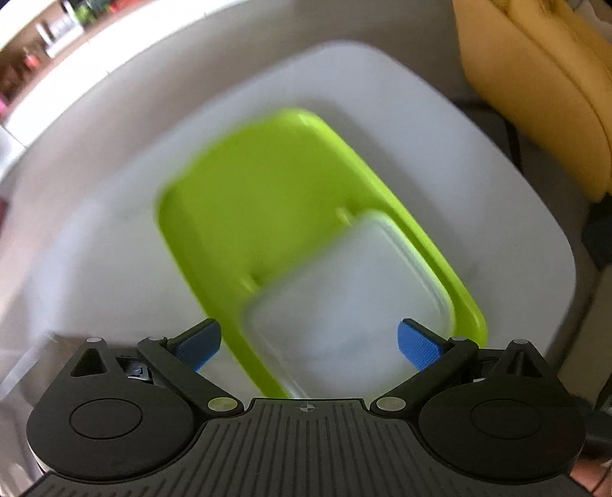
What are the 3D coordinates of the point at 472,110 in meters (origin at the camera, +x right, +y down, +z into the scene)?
(0.776, -0.676, 1.048)

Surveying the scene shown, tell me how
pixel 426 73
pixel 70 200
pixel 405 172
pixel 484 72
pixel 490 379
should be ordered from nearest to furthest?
1. pixel 490 379
2. pixel 405 172
3. pixel 484 72
4. pixel 70 200
5. pixel 426 73

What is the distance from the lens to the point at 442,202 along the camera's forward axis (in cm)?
37.8

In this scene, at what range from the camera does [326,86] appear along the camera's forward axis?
43.7 cm

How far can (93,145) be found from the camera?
900mm

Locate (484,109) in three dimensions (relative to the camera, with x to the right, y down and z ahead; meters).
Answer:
(0.860, -0.700, 1.048)

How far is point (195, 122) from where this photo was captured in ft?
1.34

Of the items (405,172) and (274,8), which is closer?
(405,172)

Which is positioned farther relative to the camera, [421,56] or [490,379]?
[421,56]

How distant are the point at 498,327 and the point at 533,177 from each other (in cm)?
112.2

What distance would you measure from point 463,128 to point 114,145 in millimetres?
1156

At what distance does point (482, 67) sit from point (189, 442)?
2.911 ft

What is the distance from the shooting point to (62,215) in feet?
2.67

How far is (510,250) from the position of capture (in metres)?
0.34

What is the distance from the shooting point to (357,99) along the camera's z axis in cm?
42.9

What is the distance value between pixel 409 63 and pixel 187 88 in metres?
1.03

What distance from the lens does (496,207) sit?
363mm
